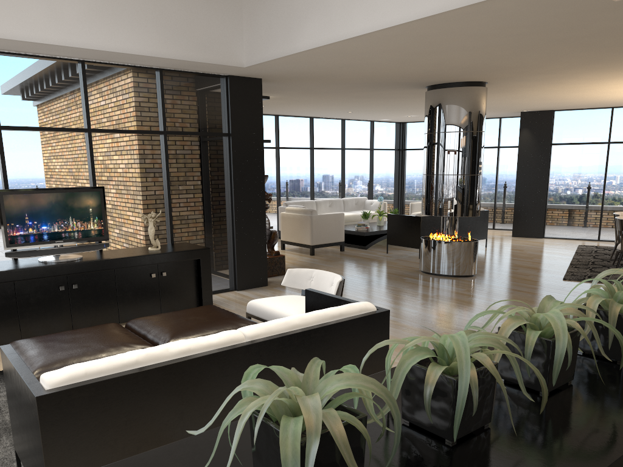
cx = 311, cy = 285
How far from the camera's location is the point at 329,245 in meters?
10.2

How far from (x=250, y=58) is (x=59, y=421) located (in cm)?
490

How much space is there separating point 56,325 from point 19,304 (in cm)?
39

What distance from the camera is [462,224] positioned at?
10.1 meters

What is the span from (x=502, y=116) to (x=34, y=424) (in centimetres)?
1286

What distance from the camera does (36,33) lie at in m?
4.79

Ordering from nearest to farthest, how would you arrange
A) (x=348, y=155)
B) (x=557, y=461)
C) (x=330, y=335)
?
(x=557, y=461) → (x=330, y=335) → (x=348, y=155)

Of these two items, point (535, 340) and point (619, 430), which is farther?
point (535, 340)

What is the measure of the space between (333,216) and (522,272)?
3563 mm

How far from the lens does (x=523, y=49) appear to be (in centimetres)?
531

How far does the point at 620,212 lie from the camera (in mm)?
9252

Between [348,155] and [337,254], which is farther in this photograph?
[348,155]

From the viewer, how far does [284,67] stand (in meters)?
6.17

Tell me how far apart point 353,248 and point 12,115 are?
673 centimetres

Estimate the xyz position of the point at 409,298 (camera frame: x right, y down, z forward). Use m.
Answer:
(1.22, 0.17, 6.70)

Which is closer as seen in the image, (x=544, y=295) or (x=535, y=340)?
(x=535, y=340)

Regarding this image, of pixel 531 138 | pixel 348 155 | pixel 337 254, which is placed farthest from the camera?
pixel 348 155

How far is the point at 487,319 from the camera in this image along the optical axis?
578 centimetres

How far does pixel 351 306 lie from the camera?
3277mm

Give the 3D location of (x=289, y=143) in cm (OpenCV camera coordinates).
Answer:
(-51, -321, 1222)

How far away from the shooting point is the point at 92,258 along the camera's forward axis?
5417 millimetres

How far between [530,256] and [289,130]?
5.90m

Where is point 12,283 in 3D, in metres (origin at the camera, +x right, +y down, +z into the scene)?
(-2.76, -0.02, 4.96)
